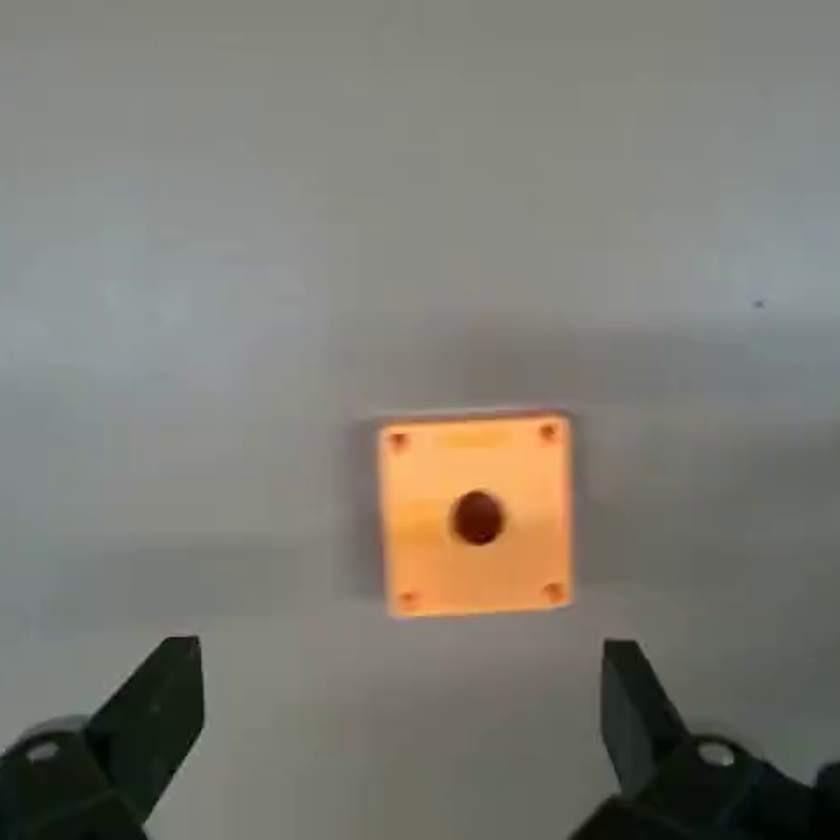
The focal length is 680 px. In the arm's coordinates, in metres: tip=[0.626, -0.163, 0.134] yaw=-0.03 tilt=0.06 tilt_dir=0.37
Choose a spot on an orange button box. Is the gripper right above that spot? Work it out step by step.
Orange button box: pixel (475, 517)
Going straight down, the gripper lands at: (411, 531)
Offset right in the image ≈ 0.025 m
Offset up in the image ≈ 0.005 m
Image right, in the arm's axes = (cos(yaw), sin(yaw)) = (cos(-0.03), sin(-0.03)) = (1.000, -0.030)
Image up, in the arm's axes = (-sin(yaw), cos(yaw)) = (0.030, 1.000)
Move = offset right × image right + offset up × image up = 0.025 × (1.000, -0.030) + 0.005 × (0.030, 1.000) = (0.025, 0.004) m
Goal = tip + move = (0.626, -0.163) + (0.025, 0.004) = (0.651, -0.159) m
Distance to move = √(0.025² + 0.004²) = 0.025 m
Lined up (within 0.02 m)? 0.025 ≥ 0.02, so no
